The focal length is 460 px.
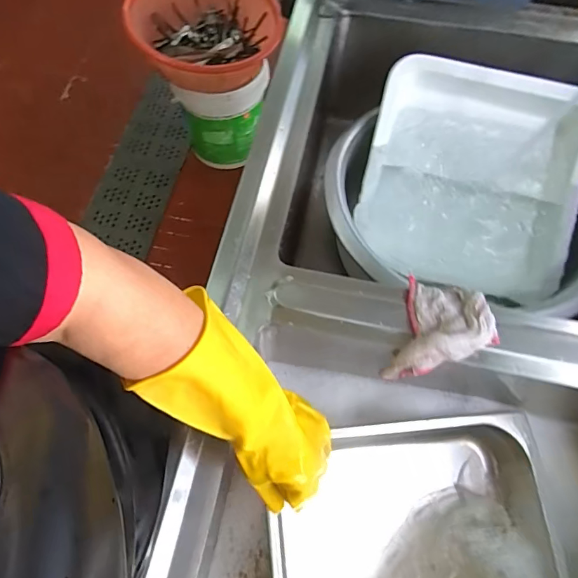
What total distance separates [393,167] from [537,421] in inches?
16.90

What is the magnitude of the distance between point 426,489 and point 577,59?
2.352 feet

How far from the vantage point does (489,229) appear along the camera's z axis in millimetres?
689

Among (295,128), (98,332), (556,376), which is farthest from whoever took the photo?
(295,128)

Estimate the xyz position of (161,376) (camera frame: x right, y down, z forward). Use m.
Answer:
(-0.089, 0.060, 0.313)

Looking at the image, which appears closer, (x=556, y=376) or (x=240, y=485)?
(x=556, y=376)

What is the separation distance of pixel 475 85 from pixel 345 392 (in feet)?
1.686

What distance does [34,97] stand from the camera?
1.792 meters

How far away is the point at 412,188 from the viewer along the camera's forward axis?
700 mm

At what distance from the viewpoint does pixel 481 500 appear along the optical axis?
61.9 centimetres

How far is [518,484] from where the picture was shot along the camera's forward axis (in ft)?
1.988

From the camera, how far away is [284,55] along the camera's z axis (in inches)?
29.27

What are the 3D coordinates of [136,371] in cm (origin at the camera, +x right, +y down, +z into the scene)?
(-10.4, 5.6, 30.8)

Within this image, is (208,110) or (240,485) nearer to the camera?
(240,485)

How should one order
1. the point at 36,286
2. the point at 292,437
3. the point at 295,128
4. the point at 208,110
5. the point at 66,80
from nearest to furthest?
the point at 36,286, the point at 292,437, the point at 295,128, the point at 208,110, the point at 66,80

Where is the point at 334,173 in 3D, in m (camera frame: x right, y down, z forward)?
(0.068, -0.178, 0.701)

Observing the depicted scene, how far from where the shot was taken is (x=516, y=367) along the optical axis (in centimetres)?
50.2

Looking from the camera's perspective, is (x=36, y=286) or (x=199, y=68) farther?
(x=199, y=68)

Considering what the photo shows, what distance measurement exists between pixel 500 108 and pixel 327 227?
346 millimetres

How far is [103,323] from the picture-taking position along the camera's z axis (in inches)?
10.57

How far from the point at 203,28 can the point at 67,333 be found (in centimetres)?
133.7

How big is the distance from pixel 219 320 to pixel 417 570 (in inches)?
17.29

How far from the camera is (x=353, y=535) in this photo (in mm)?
591
